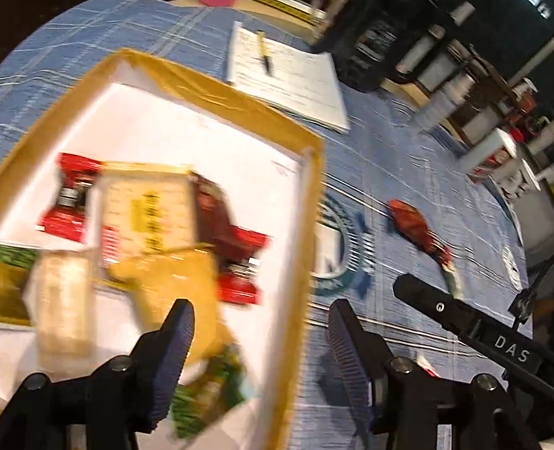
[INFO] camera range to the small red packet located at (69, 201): 17 centimetres
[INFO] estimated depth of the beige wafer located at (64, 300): 15 centimetres
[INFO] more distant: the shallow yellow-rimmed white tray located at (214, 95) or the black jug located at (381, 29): the black jug
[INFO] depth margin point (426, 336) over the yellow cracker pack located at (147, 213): 11 centimetres
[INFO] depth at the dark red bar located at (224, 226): 21 centimetres
